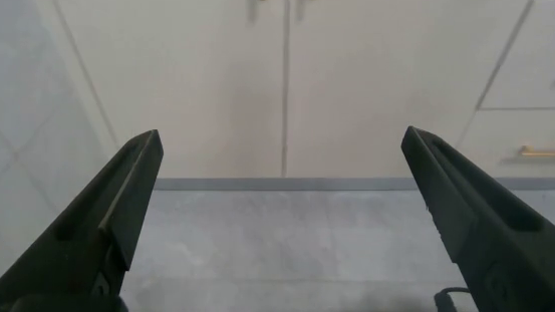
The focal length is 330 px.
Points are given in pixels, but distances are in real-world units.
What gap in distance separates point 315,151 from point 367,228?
0.248 metres

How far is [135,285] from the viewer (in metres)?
0.716

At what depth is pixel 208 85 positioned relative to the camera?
0.625 metres

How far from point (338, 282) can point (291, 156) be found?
0.299 meters

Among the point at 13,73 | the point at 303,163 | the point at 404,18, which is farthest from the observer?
the point at 303,163

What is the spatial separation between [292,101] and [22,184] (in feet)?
1.592

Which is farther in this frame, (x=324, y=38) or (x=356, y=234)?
(x=356, y=234)

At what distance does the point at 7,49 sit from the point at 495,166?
0.994 meters

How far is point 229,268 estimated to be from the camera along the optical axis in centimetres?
75.0

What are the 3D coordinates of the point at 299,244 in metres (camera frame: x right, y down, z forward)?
(0.051, 0.212, 0.798)

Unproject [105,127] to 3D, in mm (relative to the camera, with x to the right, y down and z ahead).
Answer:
(-369, -60, 682)

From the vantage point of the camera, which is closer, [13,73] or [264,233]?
[13,73]

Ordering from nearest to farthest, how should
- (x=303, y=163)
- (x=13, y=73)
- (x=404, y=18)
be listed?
(x=13, y=73) → (x=404, y=18) → (x=303, y=163)

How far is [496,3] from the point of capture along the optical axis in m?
0.546

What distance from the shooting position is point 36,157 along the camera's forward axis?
517 mm

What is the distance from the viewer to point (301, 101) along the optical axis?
66.0cm

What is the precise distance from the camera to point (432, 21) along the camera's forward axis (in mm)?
561

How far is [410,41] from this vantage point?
58.4cm

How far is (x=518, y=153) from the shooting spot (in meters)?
0.783

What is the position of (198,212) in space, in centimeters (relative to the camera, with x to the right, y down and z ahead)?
(-20.9, 14.6, 85.1)

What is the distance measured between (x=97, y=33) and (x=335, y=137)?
503 mm

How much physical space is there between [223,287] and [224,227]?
153mm

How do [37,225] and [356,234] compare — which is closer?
[37,225]
